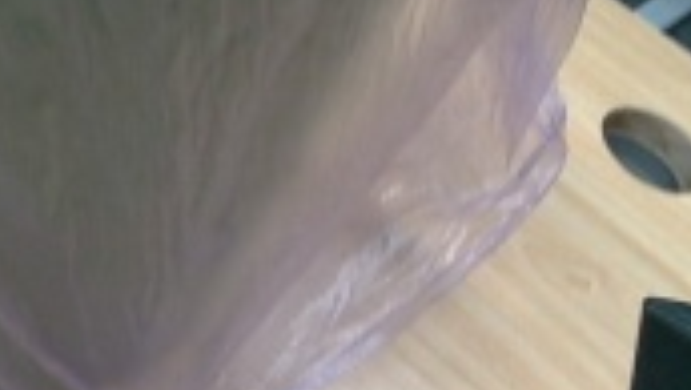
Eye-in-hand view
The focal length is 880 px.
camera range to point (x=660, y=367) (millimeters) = 94
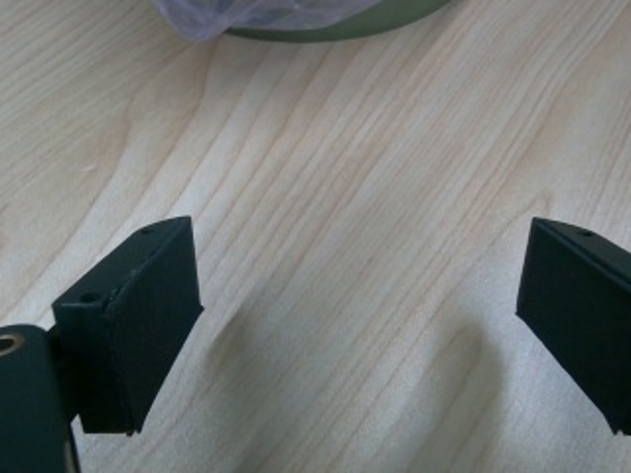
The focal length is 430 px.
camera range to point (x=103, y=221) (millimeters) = 128
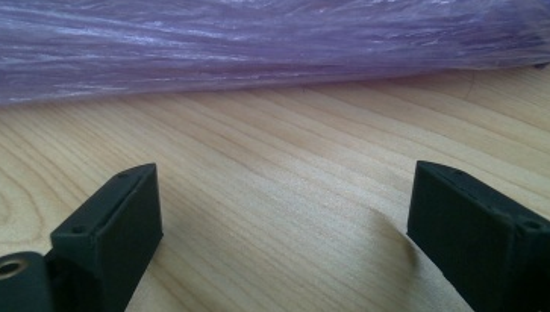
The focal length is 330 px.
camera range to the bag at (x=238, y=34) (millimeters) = 111
